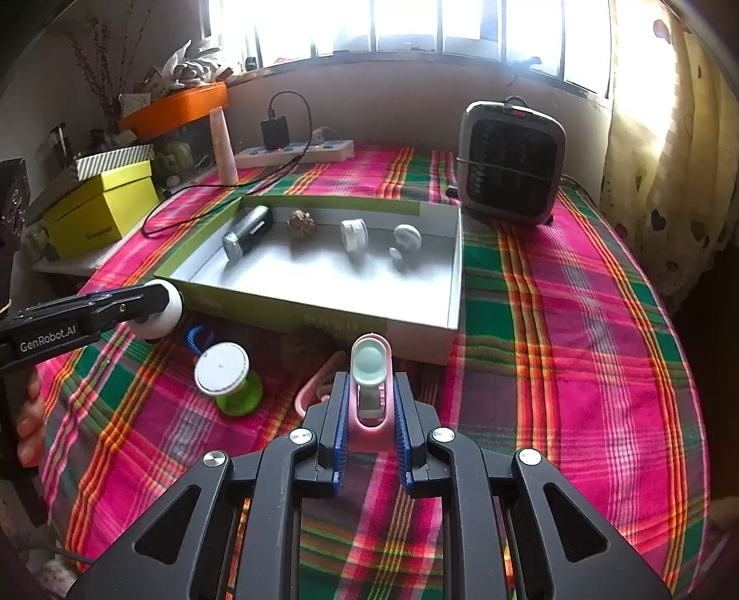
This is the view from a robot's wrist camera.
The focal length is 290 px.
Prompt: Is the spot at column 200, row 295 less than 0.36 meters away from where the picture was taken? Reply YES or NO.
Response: YES

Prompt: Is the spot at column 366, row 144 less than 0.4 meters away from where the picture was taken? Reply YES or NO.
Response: NO

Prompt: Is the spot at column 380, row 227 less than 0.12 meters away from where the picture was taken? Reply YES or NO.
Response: NO

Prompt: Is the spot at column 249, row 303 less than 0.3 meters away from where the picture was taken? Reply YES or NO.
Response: YES

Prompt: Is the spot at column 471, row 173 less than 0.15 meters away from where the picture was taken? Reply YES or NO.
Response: NO

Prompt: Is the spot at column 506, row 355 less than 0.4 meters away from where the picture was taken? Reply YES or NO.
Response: YES

